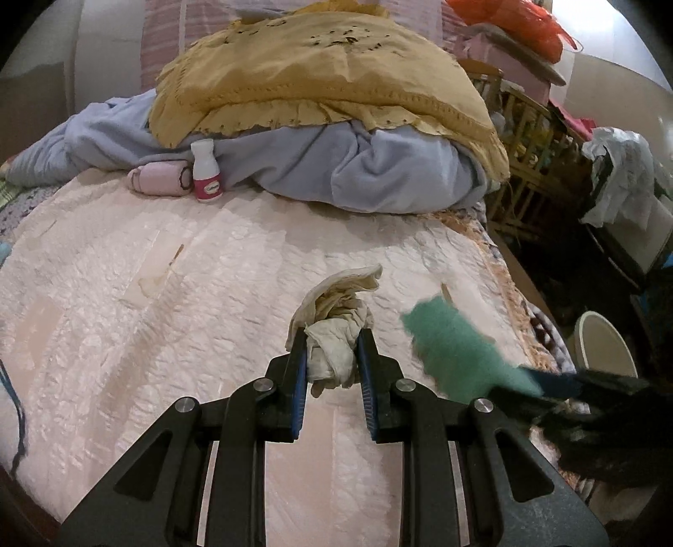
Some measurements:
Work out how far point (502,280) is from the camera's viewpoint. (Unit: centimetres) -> 29.9 cm
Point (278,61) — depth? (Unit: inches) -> 11.6 in
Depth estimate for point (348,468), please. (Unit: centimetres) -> 15.1 cm
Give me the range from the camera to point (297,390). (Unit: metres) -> 0.080 m
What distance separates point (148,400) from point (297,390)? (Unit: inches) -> 7.2 in
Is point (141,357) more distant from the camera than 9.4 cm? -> Yes
